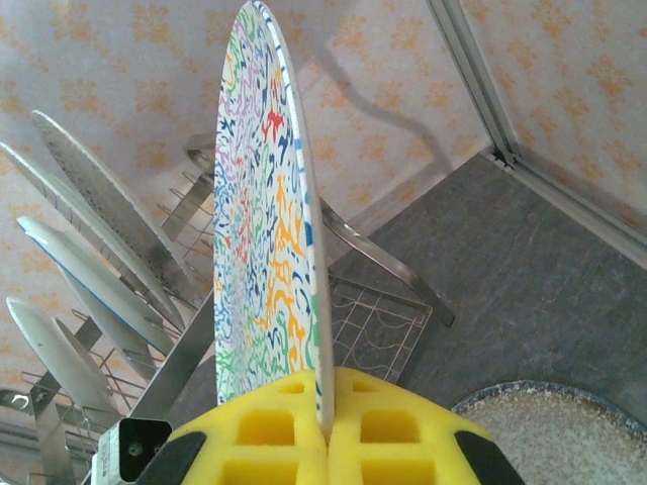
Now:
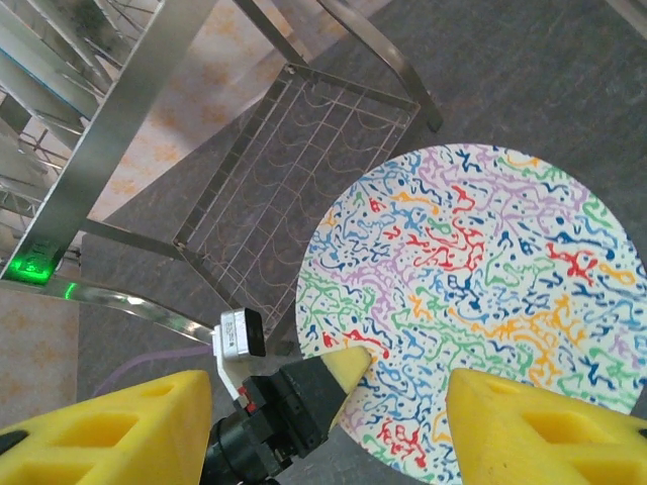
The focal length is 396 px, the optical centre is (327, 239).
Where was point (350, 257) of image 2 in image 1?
hidden
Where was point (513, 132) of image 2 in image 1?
[519, 326]
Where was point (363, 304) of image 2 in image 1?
out of view
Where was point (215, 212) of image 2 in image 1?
hidden
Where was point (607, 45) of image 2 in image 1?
[581, 251]
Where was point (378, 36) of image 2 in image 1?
[390, 259]
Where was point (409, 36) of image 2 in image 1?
[415, 244]
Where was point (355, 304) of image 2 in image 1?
out of view
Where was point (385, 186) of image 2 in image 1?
hidden
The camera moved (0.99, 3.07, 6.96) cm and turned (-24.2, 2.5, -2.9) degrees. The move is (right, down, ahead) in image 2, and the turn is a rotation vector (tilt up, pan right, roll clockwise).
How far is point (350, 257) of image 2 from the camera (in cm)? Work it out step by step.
Match in image 1: hidden, so can't triangulate
Estimated depth ≈ 34.0 cm
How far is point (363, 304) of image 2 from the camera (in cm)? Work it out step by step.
Match in image 1: out of view, so can't triangulate
Estimated depth ≈ 32.8 cm
